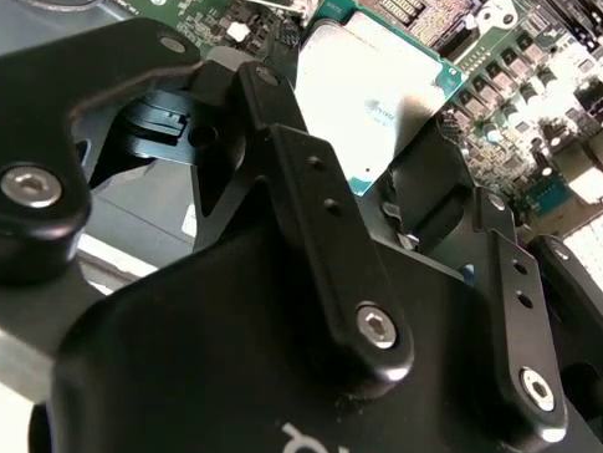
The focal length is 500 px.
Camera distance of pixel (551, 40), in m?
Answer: 0.244 metres
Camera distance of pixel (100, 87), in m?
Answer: 0.087 metres
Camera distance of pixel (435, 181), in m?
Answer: 0.154 metres
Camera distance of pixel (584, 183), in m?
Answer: 0.270 metres
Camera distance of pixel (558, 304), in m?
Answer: 0.119 metres
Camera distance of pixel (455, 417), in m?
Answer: 0.076 metres
